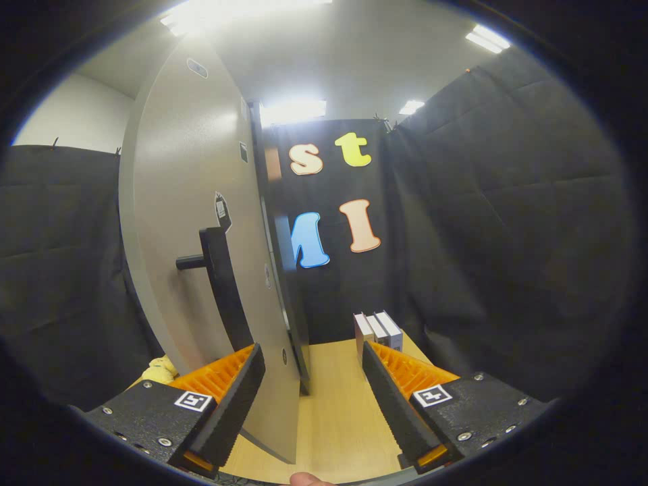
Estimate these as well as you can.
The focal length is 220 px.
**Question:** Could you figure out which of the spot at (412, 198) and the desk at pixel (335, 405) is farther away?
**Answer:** the spot at (412, 198)

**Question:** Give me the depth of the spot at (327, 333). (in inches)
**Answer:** approx. 41.0 in

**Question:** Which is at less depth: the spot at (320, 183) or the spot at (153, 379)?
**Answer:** the spot at (153, 379)

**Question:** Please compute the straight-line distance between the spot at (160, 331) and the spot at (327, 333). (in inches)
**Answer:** approx. 42.0 in

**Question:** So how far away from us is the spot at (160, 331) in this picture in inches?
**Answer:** approx. 3.6 in

